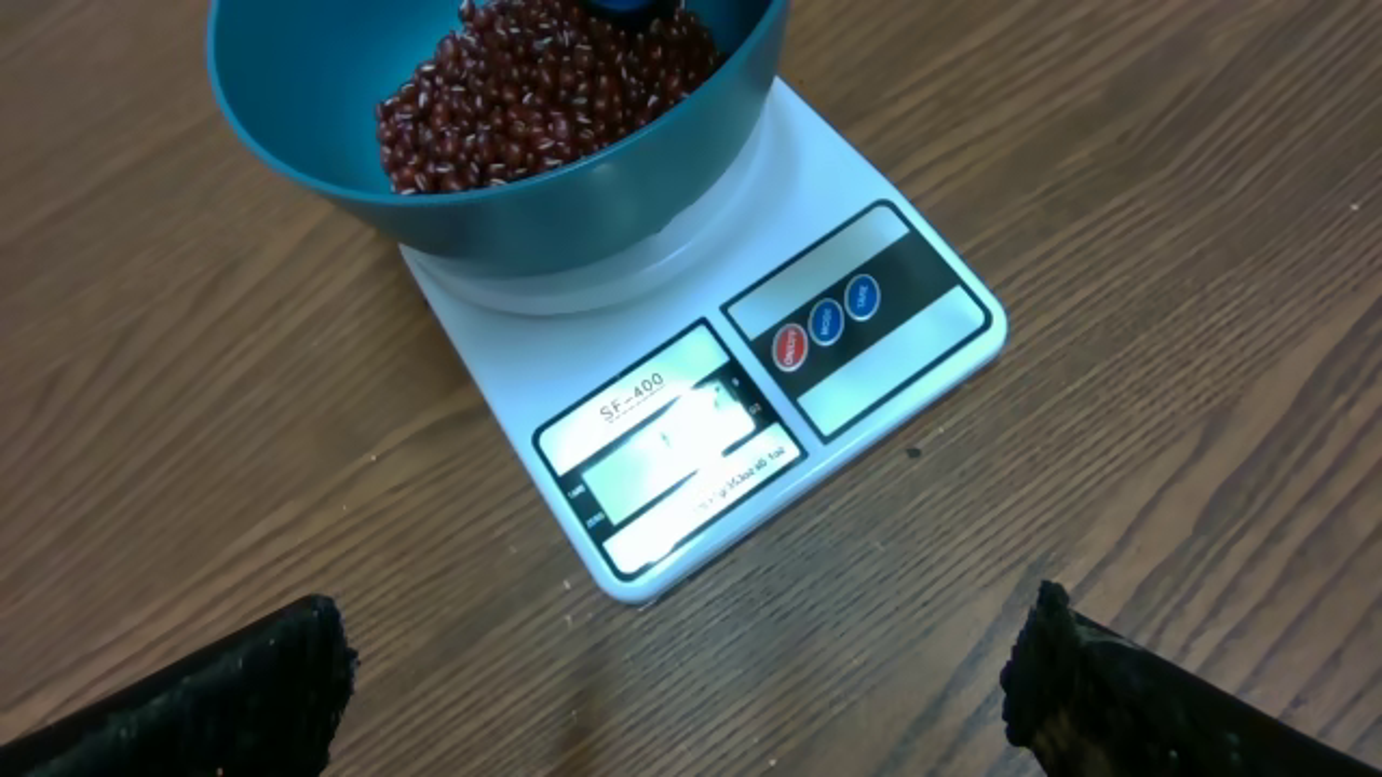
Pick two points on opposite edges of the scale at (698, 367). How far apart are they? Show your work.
True size ~ 15.2 cm
Edge pixels: (508, 435), (900, 194)
Size in pixels = sqrt((900 - 508)**2 + (435 - 194)**2) = 460 px
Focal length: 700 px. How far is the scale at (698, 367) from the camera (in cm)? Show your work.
Depth = focal length * true size / size in pixels = 700 * 15.2 / 460 = 23.1 cm
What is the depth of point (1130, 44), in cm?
27.0
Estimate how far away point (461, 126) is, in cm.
23.3
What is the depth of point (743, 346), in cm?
22.4
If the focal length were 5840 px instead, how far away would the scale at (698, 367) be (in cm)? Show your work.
Depth = focal length * true size / size in pixels = 5840 * 15.2 / 460 = 193.0 cm
